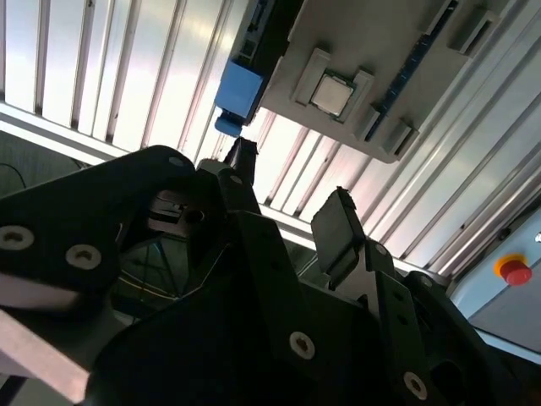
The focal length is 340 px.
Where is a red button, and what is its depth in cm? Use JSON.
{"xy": [516, 272], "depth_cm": 38.0}
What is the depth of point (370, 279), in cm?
10.0
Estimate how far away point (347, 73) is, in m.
0.32
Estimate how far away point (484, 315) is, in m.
0.45
